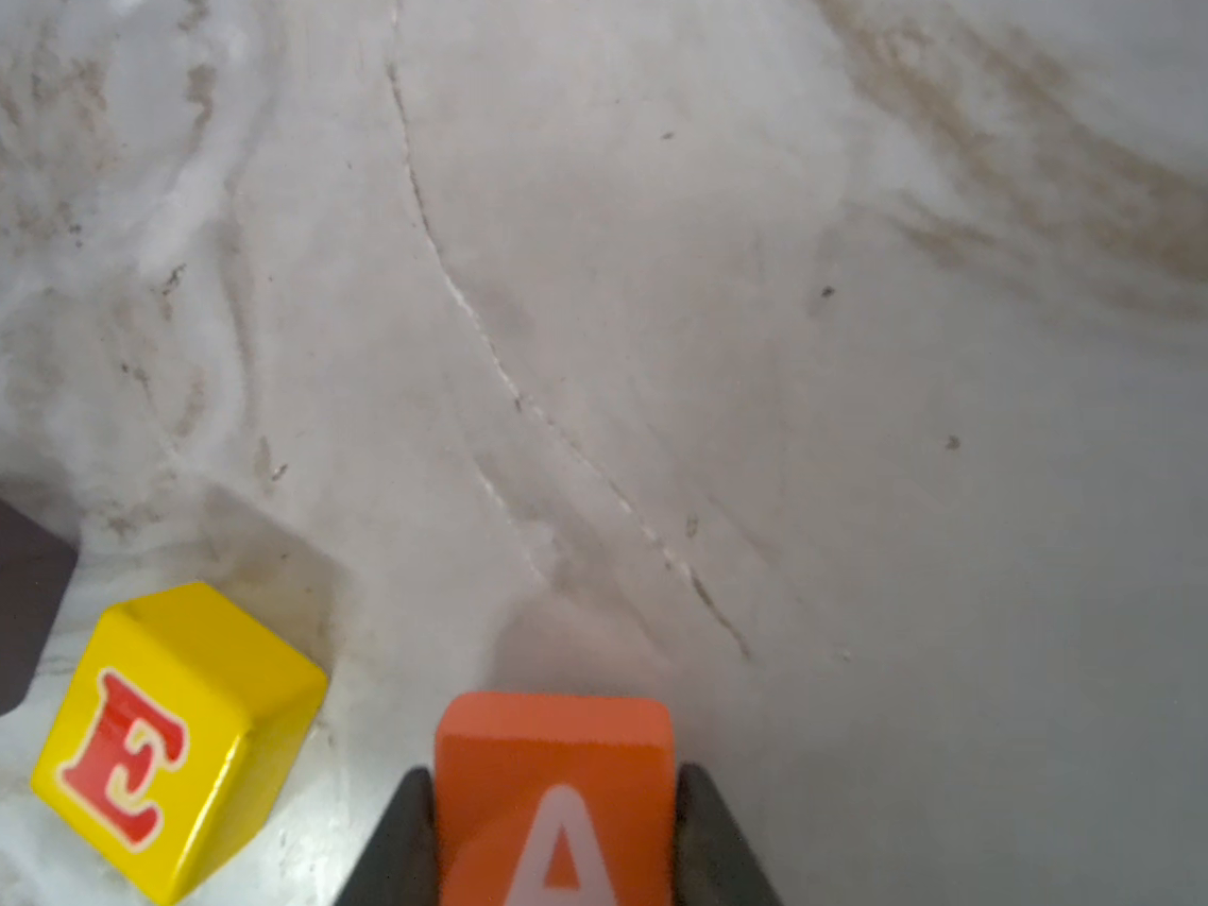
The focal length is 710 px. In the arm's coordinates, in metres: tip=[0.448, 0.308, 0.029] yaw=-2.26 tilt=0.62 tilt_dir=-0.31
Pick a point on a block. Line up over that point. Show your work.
Block: at (555, 852)
Spot straight below the gripper: (559, 805)
Offset right in the picture: about 0.003 m
Offset up in the picture: about 0.000 m
Picture right, in the arm's axes = (cos(yaw), sin(yaw)) = (cos(-2.26), sin(-2.26)) = (-0.636, -0.772)
Picture up, in the arm's axes = (-sin(yaw), cos(yaw)) = (0.772, -0.636)
Move = offset right * picture right + offset up * picture up = 0.003 * (-0.636, -0.772) + 0.000 * (0.772, -0.636) = (-0.002, -0.002) m
Target = tip + move = (0.448, 0.308) + (-0.002, -0.002) = (0.446, 0.306) m
Length of the move = sqrt((-0.002)^2 + (-0.002)^2) = 0.003 m
Lined up already (within 0.02 m)? 0.003 < 0.02, so yes
